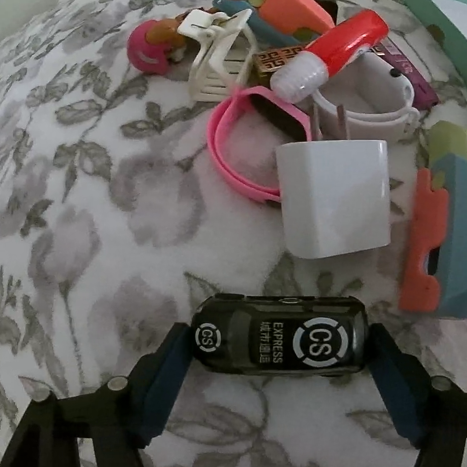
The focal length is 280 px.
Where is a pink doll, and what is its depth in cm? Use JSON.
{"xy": [153, 48], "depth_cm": 12.8}
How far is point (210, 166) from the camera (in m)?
0.137
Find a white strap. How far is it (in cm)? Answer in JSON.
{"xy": [370, 107], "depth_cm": 14.1}
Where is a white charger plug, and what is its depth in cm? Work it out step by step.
Location: (332, 199)
Edges: (330, 140), (338, 255)
Size in the image = sqrt((338 - 330)^2 + (255 - 140)^2) = 115 px
True size: about 4.1 cm
Distance from the camera = focal length * true size / size in the image = 280 * 4.1 / 115 = 10.0 cm
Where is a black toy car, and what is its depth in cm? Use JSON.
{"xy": [305, 344], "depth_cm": 9.3}
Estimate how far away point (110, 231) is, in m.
0.133
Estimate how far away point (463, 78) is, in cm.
14.3
